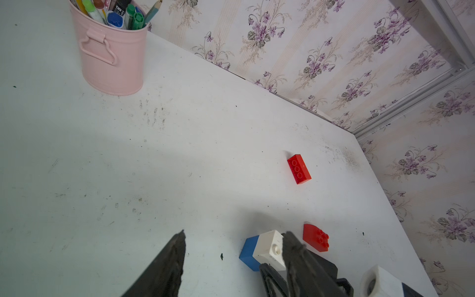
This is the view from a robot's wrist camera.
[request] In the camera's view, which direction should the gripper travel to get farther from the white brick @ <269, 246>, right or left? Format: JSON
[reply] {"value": "left"}
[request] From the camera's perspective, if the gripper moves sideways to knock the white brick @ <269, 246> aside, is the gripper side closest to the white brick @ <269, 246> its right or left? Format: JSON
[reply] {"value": "right"}
